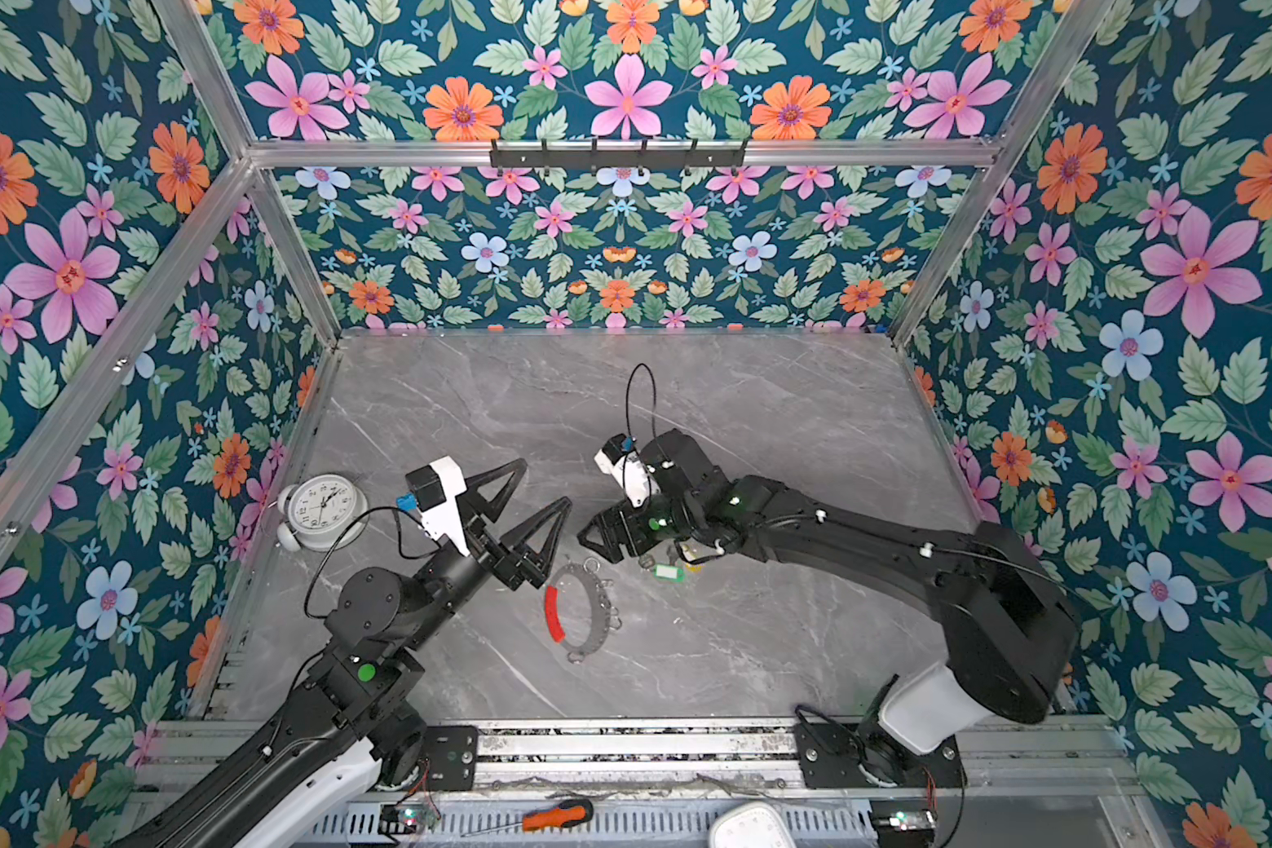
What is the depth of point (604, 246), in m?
1.12
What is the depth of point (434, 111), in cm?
90.5
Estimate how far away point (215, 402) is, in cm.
92.3
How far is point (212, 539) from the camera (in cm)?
90.8
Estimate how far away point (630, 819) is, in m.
0.72
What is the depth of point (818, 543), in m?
0.55
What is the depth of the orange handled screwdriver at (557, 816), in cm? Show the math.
Edge pixels: (521, 825), (593, 806)
True span ≈ 8.9 cm
Span in the image = sqrt((593 - 521)^2 + (825 - 806)^2) = 74 px
Focal length ≈ 600 px
Depth = focal length * true span / span in the image = 600 * 8.9 / 74 = 72.2 cm
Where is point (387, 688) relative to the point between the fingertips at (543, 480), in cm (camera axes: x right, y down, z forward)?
-13.8, 17.9, -8.3
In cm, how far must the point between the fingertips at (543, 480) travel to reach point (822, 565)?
28.7
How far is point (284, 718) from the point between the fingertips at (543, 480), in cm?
31.0
